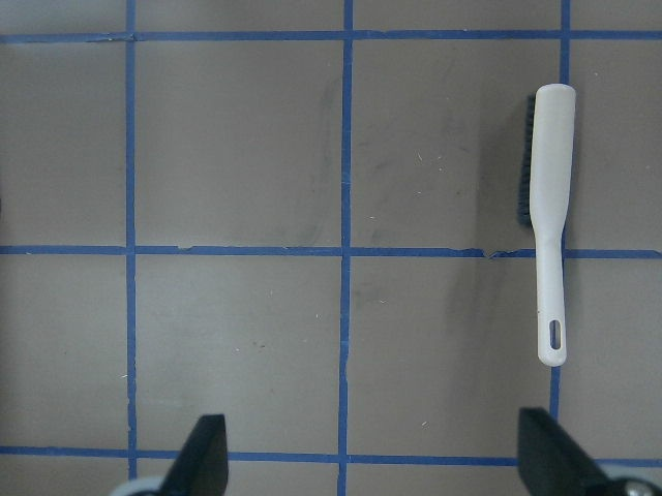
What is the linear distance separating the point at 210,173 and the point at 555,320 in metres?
0.390

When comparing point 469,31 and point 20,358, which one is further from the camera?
point 20,358

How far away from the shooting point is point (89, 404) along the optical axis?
55.8 centimetres

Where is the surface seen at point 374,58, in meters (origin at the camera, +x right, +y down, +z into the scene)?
(0.046, -0.209, 0.525)

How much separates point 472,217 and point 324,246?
0.167m

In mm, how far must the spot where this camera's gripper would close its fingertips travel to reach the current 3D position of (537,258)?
378

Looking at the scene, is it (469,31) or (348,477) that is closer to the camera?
(469,31)

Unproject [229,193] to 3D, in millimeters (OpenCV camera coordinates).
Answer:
(-116, -63, 538)

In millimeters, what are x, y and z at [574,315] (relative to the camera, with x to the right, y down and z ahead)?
(270, 74, 535)

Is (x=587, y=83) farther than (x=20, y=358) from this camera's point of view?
No

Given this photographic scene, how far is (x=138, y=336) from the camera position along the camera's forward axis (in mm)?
551

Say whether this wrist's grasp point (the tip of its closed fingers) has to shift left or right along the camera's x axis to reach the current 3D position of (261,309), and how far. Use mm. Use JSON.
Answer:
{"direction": "left", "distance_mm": 93}

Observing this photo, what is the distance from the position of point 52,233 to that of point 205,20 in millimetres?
296

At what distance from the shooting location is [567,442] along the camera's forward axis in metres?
0.122

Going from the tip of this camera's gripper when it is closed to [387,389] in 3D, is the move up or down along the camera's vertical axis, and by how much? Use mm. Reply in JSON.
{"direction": "down", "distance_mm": 101}

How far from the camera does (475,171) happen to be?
1.736 ft

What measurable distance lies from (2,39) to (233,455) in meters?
0.539

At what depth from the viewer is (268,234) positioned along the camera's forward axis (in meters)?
0.540

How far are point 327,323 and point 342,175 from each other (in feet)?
0.553

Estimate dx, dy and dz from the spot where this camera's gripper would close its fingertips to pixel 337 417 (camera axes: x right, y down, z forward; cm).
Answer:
(-0.6, 13.5, 38.9)

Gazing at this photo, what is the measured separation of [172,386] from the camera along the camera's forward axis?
0.554m

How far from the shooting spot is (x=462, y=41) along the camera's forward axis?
520mm

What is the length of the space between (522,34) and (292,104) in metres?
0.261

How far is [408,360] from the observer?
0.544m

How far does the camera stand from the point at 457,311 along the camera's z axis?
539 mm
